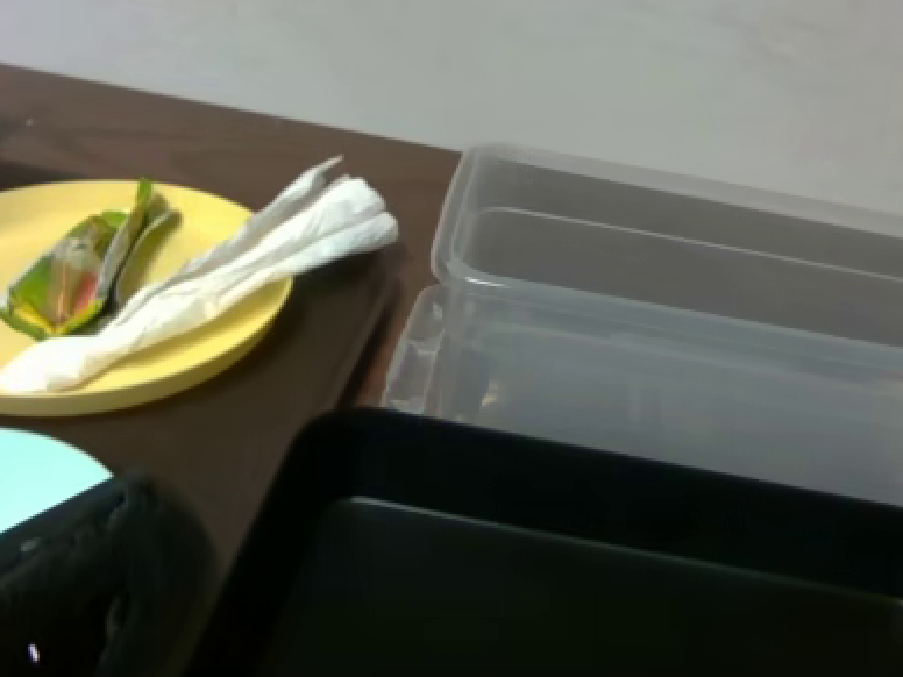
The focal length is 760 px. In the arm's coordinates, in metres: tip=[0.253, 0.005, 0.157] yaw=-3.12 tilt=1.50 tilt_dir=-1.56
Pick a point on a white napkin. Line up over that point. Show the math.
White napkin: at (320, 224)
Spot straight below the gripper: below the picture
Error right in the picture ≈ -0.097 m
Error up in the picture ≈ 0.289 m
Picture right, in the arm's axes = (cos(yaw), sin(yaw)) = (cos(-3.12), sin(-3.12)) = (-1.000, -0.022)
Picture up, in the arm's axes = (-sin(yaw), cos(yaw)) = (0.022, -1.000)
Move = error right × picture right + error up × picture up = -0.097 × (-1.000, -0.022) + 0.289 × (0.022, -1.000) = (0.103, -0.287) m
Goal = tip + move = (0.253, 0.005) + (0.103, -0.287) = (0.356, -0.282) m
Length of the move = √(0.103² + (-0.287)²) = 0.305 m
Lined up to begin with (within 0.02 m)? 0.305 ≥ 0.02, so no
